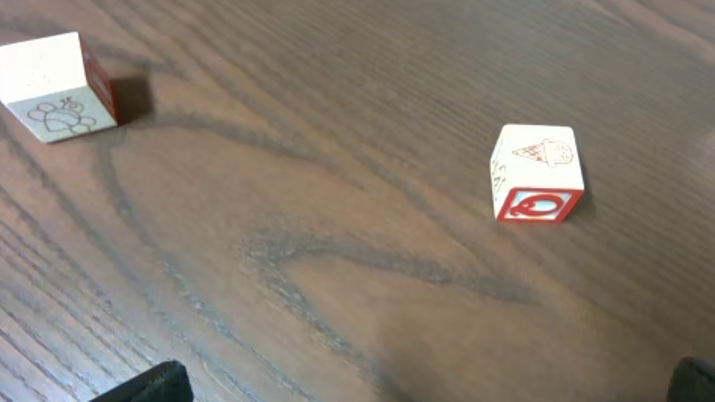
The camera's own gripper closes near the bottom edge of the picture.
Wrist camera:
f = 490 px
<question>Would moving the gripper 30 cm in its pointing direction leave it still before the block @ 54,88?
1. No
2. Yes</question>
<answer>1</answer>
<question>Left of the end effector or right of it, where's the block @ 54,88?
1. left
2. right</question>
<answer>1</answer>
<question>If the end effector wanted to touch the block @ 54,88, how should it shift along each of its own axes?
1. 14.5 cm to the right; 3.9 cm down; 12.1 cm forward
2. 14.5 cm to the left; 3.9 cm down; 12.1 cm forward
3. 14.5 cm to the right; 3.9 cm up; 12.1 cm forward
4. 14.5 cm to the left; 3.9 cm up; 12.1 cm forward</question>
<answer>4</answer>
